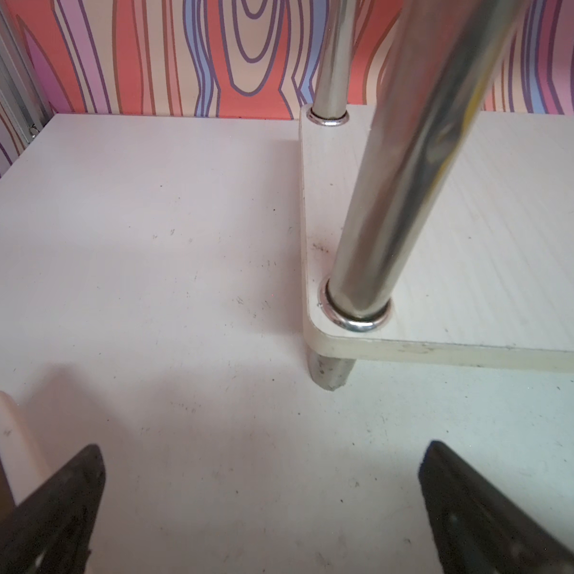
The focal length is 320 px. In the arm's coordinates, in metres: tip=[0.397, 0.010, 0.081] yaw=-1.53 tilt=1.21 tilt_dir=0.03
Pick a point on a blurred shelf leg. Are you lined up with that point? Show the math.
Blurred shelf leg: at (405, 164)
Going straight down, the gripper lands at: (253, 513)
Error right in the image ~ 0.037 m
Error up in the image ~ 0.052 m
Image right, in the arm's axes = (cos(yaw), sin(yaw)) = (cos(-1.53), sin(-1.53)) = (0.041, -0.999)
Image up, in the arm's axes = (-sin(yaw), cos(yaw)) = (0.999, 0.041)
Move = error right * image right + error up * image up = 0.037 * (0.041, -0.999) + 0.052 * (0.999, 0.041) = (0.053, -0.035) m
New position = tip + move = (0.397, 0.010) + (0.053, -0.035) = (0.450, -0.025) m
Length of the move = sqrt(0.053**2 + (-0.035)**2) = 0.064 m
Lined up (within 0.02 m)? 0.064 >= 0.02, so no
